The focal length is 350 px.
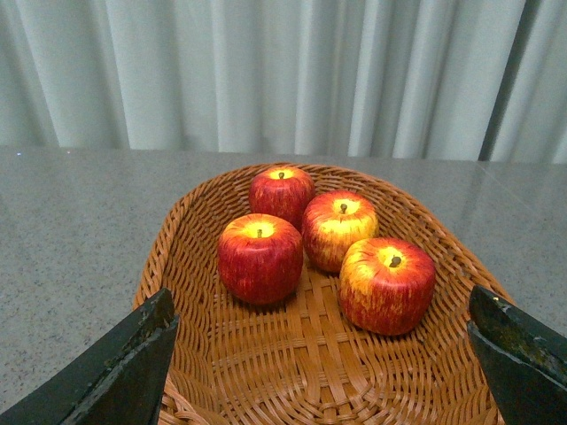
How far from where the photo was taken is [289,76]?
617mm

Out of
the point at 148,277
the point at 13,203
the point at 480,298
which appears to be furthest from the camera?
the point at 13,203

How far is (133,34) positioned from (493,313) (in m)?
0.643

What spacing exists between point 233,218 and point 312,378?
20.5 centimetres

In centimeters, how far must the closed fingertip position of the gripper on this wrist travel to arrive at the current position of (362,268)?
15.6

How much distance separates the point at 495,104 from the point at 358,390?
60.0cm

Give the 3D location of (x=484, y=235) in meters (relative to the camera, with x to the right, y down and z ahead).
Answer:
(0.241, 0.022, 0.422)

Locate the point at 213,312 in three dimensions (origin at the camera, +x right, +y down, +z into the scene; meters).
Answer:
(-0.057, 0.077, 0.285)

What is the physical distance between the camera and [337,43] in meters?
0.593

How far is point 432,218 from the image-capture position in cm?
31.8

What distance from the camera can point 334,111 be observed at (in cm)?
65.0

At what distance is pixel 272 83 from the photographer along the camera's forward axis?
2.076 feet

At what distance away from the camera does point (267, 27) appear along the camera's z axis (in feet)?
1.928

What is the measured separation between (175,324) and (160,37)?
613 millimetres

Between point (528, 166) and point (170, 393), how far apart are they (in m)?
0.703

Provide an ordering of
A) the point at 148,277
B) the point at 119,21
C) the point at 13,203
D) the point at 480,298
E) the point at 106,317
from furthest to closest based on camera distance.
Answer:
the point at 119,21
the point at 13,203
the point at 106,317
the point at 148,277
the point at 480,298

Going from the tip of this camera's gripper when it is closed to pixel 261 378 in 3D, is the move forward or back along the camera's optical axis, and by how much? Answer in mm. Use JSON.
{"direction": "forward", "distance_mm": 135}

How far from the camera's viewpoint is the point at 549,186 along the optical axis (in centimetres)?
55.8

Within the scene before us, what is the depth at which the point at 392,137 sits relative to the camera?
661 millimetres

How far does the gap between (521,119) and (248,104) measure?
48.6 centimetres

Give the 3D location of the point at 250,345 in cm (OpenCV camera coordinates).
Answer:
(-2.4, 9.4, 26.0)

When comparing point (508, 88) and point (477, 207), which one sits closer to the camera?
point (477, 207)

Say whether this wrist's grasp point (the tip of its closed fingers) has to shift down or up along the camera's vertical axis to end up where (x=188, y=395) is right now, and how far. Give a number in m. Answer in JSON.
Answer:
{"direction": "down", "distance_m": 0.070}

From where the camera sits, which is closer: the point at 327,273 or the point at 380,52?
the point at 327,273

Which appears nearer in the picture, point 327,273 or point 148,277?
point 148,277

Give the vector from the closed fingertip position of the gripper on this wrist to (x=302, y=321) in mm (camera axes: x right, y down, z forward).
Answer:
(6, 61, 179)

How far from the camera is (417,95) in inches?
23.60
